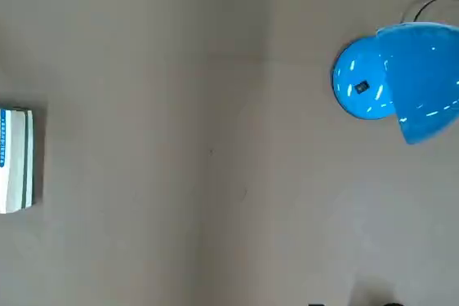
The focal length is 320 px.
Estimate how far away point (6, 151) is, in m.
0.50
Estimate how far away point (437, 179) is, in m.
0.58
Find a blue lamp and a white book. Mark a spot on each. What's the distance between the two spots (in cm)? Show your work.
Blue lamp: at (420, 72), depth ≈ 24.4 cm
White book: at (2, 131), depth ≈ 50.0 cm
Offset in the image plane ≈ 51.5 cm
Depth offset = 50.0 − 24.4 = 25.6 cm
Total distance = √(offset in the image plane² + depth offset²) = √(51.5² + 25.6²) = 57.5 cm
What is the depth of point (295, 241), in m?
0.59
